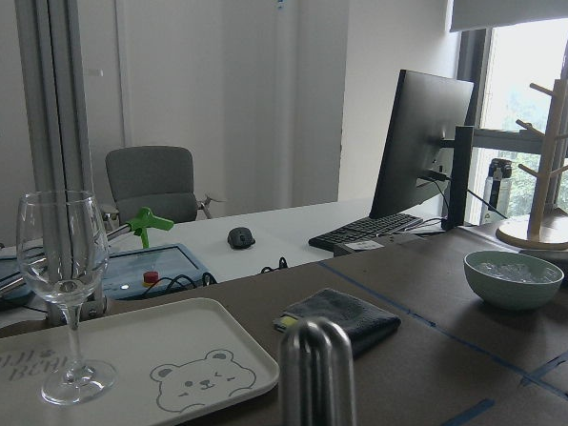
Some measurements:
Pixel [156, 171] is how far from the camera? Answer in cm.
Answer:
I'd say 234.5 cm.
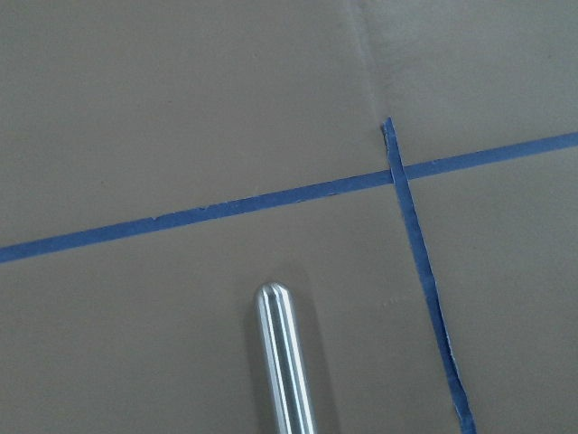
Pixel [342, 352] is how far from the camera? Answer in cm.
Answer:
I'd say 26.7 cm.
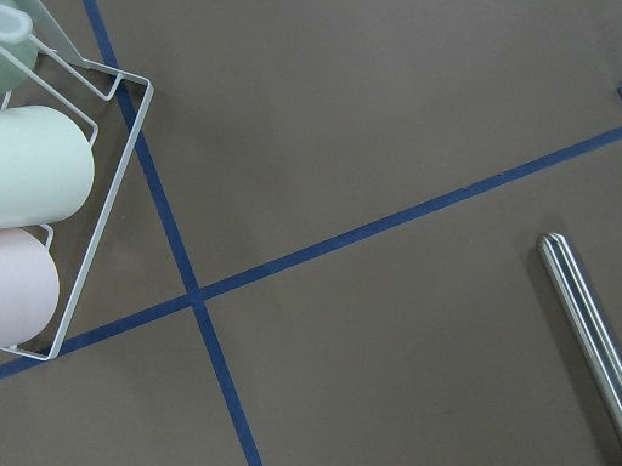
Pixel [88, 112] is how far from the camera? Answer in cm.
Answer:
I'd say 45.4 cm.
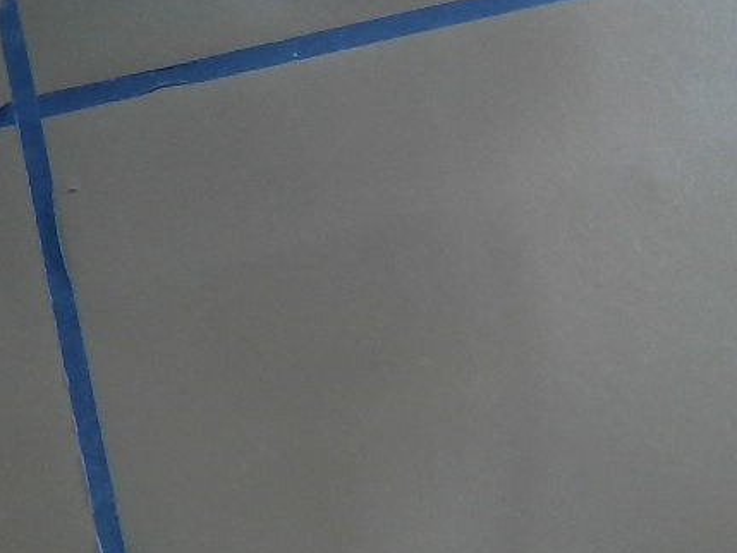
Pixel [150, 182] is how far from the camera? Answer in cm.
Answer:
I'd say 32.6 cm.
